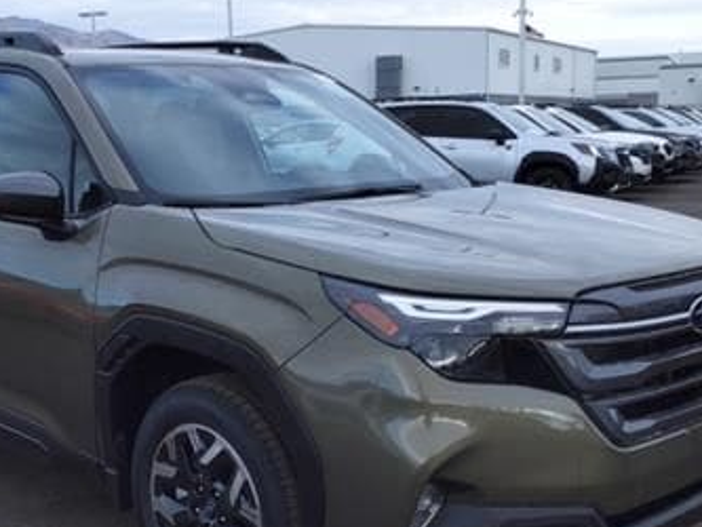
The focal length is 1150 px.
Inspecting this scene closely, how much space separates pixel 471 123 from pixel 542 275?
49.3ft

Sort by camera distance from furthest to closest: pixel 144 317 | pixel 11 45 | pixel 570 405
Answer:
pixel 11 45
pixel 144 317
pixel 570 405

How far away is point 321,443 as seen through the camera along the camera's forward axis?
3058mm

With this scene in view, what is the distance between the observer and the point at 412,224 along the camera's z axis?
11.6 feet

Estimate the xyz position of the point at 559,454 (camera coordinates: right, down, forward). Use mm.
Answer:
(537, 491, 2951)

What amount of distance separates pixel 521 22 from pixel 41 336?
32913 mm

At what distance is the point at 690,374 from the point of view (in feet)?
10.7

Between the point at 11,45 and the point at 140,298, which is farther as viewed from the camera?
the point at 11,45

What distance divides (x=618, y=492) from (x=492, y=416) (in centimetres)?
42

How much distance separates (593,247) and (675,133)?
25.4m

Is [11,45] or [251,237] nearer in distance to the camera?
[251,237]

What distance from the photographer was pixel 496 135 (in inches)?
690

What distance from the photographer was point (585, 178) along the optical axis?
17.2m

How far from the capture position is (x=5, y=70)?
172 inches

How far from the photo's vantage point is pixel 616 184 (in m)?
18.5

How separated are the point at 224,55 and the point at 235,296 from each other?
1834mm

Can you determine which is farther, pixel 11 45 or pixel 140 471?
pixel 11 45

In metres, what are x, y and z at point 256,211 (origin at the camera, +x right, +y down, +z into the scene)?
(-0.30, -0.16, 3.64)

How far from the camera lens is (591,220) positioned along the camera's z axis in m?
3.79

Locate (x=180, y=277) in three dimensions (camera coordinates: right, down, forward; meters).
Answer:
(-0.52, 0.04, 3.46)

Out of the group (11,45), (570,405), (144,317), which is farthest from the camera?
(11,45)

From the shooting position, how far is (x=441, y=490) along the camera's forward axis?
2.96m

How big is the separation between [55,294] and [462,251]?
1.47 meters
